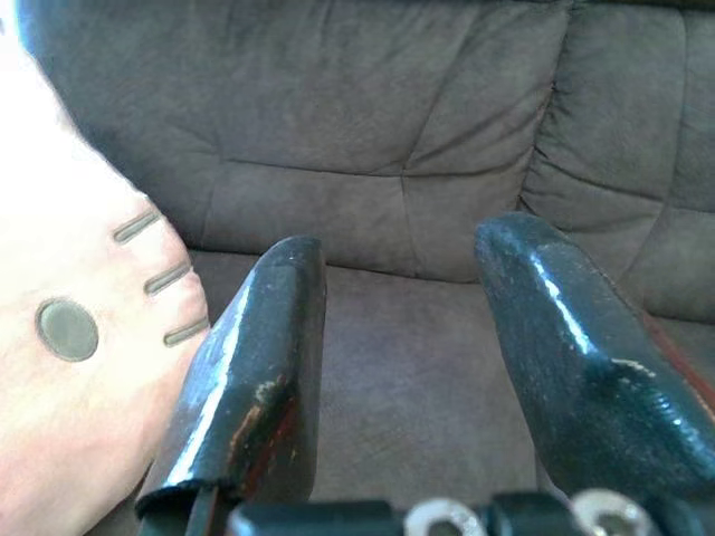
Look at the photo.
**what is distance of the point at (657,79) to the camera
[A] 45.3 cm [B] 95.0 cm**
A

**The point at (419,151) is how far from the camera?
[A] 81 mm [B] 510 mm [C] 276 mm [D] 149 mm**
B

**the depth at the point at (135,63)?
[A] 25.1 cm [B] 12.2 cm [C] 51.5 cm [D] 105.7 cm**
C

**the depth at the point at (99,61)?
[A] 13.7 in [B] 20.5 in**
B

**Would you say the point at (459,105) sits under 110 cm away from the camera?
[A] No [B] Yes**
B

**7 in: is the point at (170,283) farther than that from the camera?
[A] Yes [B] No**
A

